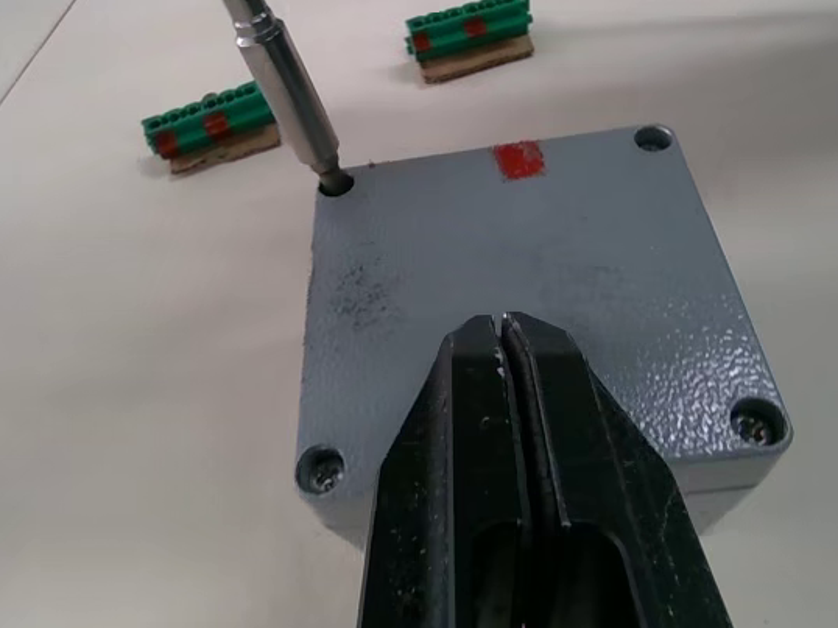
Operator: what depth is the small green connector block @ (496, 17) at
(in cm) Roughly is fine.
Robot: 23 centimeters
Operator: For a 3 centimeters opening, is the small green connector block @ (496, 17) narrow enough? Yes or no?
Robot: yes
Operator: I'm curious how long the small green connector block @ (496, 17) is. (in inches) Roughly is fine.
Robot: 2 inches
